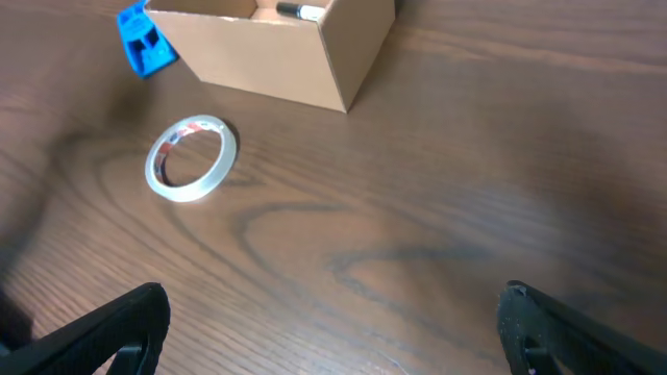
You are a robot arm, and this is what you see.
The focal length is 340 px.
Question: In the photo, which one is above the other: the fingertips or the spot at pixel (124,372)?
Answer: The fingertips appear above the spot at pixel (124,372) in the photo.

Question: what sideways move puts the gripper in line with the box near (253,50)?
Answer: It's 0.069 m left.

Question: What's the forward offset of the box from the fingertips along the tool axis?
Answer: About 0.247 m.

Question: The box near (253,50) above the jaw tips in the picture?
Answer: Yes.

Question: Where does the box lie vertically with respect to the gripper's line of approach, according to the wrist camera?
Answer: Shift 0.057 m up to line up.

